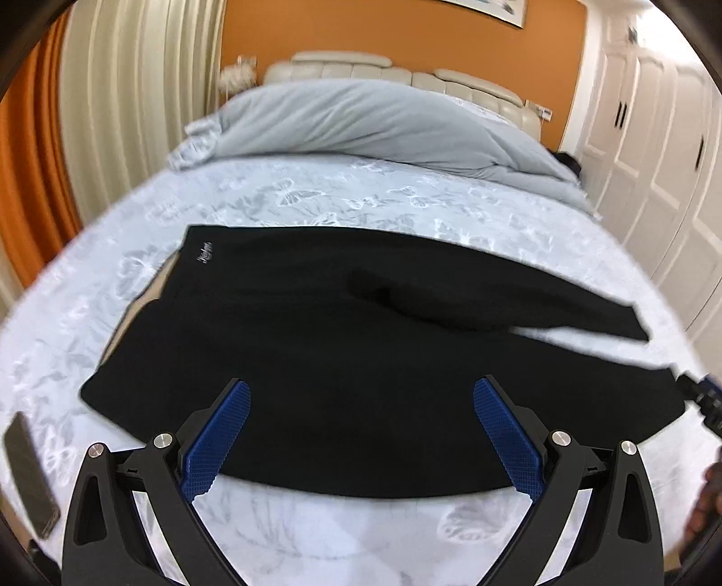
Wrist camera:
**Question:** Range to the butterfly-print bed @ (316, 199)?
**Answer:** 582 millimeters

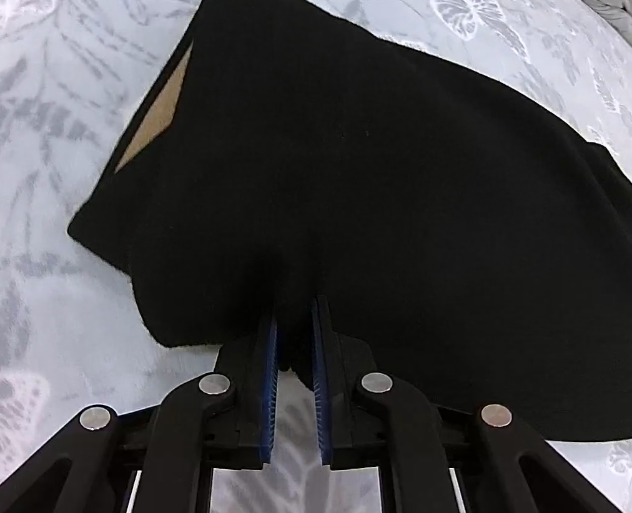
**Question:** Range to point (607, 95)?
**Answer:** 415 millimeters

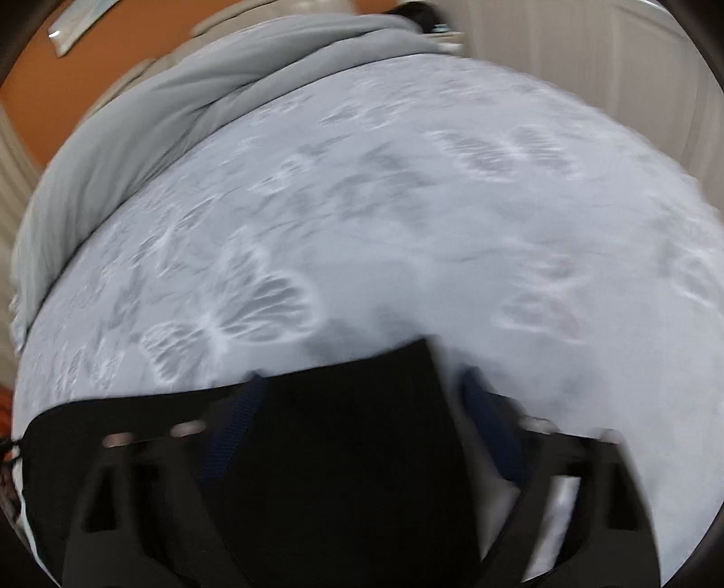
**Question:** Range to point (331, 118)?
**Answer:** 340 millimeters

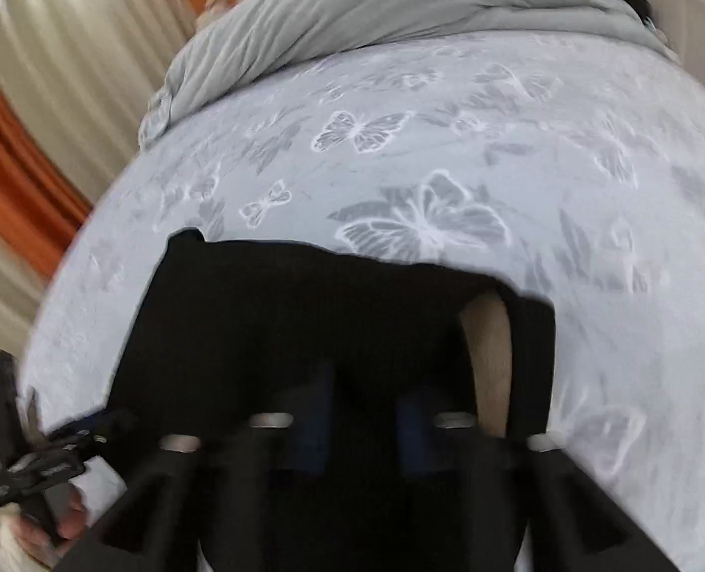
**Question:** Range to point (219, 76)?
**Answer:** 682 millimeters

